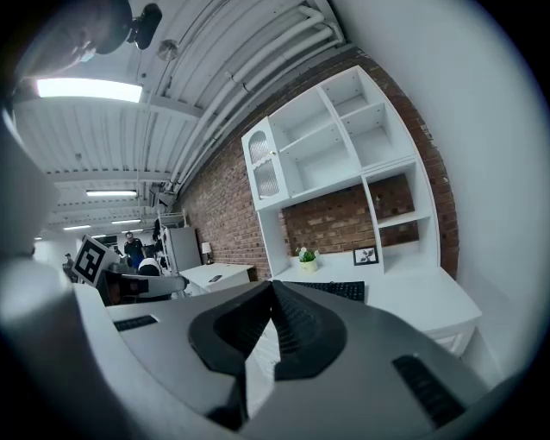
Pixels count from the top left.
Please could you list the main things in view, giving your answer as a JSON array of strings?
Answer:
["gripper", "desk", "shelving unit", "potted plant", "picture frame", "keyboard", "brick wall", "ceiling lights", "pipes", "black-and-white marker", "lamp", "person"]
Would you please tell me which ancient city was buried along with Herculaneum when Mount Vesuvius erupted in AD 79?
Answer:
Pompeii
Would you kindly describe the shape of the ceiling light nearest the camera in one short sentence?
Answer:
It is a long, narrow rectangle.
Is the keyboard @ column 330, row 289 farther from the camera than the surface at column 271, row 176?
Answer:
no
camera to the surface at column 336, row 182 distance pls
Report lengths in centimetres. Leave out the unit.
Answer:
60.6
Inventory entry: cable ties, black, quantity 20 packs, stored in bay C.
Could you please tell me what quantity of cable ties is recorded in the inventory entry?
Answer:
20 packs
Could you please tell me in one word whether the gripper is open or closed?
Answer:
Closed
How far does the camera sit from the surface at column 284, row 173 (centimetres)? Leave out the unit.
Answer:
77.1
